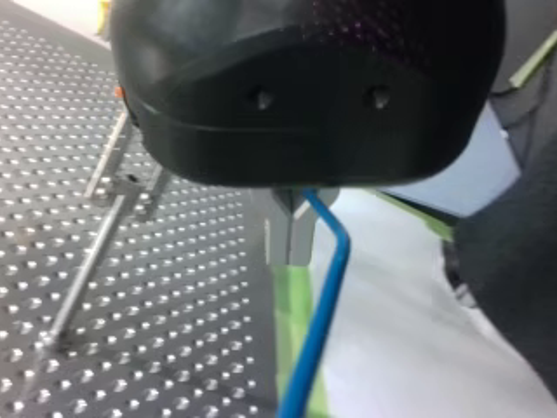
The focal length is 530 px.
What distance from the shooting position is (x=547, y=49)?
3.560 feet

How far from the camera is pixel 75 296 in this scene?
28.4 cm

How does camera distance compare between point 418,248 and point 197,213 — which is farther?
point 418,248

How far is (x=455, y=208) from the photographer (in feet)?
2.845

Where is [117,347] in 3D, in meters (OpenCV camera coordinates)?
(-0.100, 0.086, 0.321)

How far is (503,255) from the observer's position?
0.725m

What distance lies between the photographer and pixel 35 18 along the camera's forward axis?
618 millimetres

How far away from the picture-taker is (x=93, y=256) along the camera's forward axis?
27.0cm

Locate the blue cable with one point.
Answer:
(322,314)

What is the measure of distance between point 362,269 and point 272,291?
0.167 meters

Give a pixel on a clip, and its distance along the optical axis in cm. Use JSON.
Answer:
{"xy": [122, 178], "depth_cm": 24.4}

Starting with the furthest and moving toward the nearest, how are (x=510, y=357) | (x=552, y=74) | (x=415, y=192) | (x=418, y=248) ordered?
(x=552, y=74)
(x=415, y=192)
(x=418, y=248)
(x=510, y=357)

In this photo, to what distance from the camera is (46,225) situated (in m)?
0.369

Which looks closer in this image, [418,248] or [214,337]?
[214,337]

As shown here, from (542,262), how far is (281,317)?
1.341 feet

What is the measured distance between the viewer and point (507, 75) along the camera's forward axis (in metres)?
1.144

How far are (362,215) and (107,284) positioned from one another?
1.364ft

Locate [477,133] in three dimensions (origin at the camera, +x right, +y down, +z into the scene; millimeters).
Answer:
(384, -146, 1055)

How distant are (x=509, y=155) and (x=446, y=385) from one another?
665 millimetres
